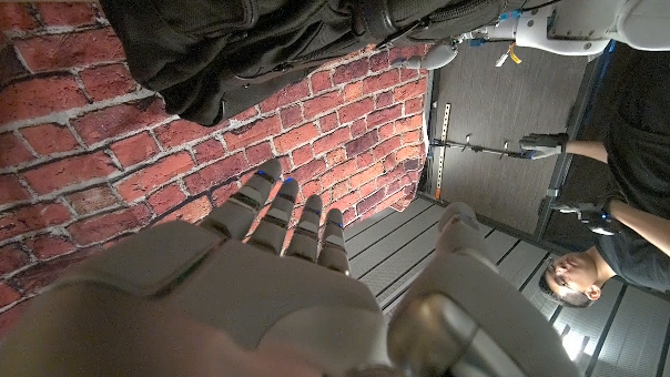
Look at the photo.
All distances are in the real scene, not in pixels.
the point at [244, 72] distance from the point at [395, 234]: 215.6 cm.
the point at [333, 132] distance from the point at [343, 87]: 15.9 cm.
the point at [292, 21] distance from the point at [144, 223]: 68.7 cm.
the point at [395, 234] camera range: 223.5 cm.
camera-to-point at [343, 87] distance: 94.6 cm.
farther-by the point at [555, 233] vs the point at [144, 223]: 131.4 cm.
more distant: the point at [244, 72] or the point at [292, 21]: The point at [244, 72].
